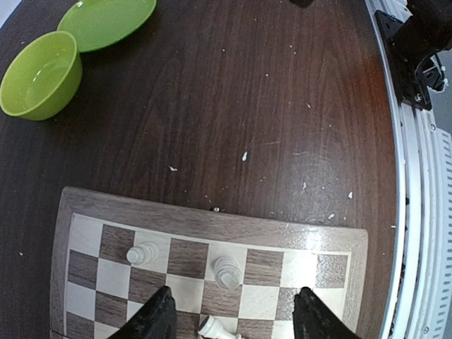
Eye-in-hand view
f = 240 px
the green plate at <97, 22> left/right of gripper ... left
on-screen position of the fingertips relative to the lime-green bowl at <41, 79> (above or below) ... below
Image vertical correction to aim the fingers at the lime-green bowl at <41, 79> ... up
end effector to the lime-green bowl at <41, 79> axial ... 18 cm
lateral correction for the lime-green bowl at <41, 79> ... left
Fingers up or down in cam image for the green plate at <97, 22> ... up
